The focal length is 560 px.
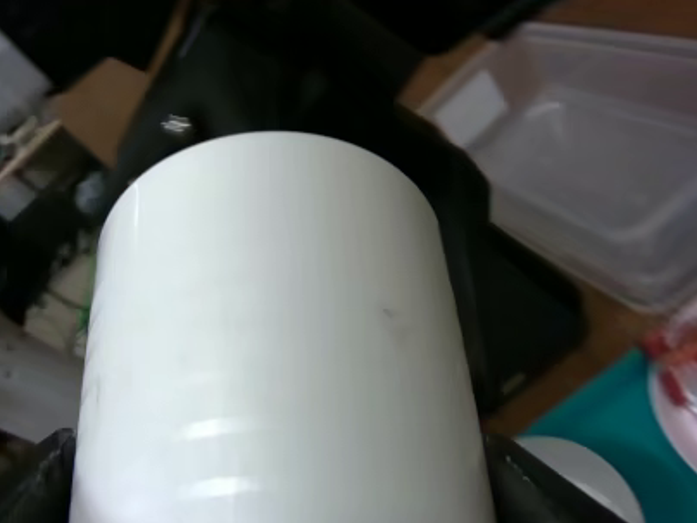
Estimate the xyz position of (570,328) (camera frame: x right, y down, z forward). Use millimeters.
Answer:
(187, 57, 504)

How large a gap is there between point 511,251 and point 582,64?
0.707ft

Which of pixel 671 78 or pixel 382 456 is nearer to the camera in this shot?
pixel 382 456

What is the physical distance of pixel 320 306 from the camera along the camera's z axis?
76mm

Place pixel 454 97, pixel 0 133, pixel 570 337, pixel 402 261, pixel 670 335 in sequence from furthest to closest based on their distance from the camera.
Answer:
1. pixel 454 97
2. pixel 570 337
3. pixel 670 335
4. pixel 0 133
5. pixel 402 261

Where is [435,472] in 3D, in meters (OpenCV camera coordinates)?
(0.011, 0.026, 0.072)

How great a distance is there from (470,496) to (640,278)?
1.513ft

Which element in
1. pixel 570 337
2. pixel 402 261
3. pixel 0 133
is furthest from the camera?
pixel 570 337

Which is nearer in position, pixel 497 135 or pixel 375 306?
pixel 375 306

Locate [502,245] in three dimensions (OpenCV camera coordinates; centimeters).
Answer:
(15.4, -1.6, 59.2)

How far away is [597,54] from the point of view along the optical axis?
1.917 feet

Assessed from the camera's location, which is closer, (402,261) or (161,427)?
(161,427)

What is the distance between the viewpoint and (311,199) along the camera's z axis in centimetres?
8.5

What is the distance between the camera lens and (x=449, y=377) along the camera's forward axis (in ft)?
0.276

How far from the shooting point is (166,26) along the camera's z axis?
0.673 ft

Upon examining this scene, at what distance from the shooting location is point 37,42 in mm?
198

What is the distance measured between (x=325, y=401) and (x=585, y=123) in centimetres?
65.8

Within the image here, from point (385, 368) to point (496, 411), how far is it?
45.7cm

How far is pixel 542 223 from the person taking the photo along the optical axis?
19.85 inches

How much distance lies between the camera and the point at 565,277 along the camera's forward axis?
1.746 ft

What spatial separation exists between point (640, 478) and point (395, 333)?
410 millimetres

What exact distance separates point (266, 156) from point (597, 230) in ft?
1.290

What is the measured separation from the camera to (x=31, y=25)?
0.194m
